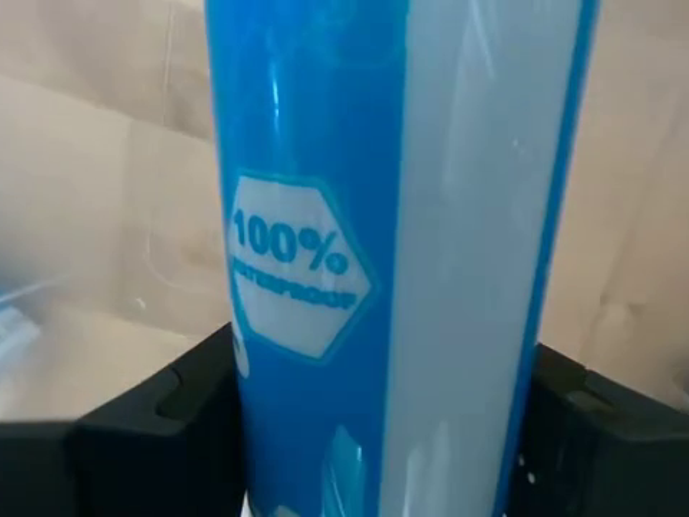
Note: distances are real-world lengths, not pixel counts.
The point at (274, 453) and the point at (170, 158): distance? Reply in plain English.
I get 6.4 in.

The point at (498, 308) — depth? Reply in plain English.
2.7 in, roughly.

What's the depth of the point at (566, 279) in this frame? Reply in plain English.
The point at (566, 279) sits about 8.5 in away.

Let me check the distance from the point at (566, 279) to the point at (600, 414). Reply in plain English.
~6.6 in

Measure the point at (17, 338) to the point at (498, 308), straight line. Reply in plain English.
I get 8.5 in.

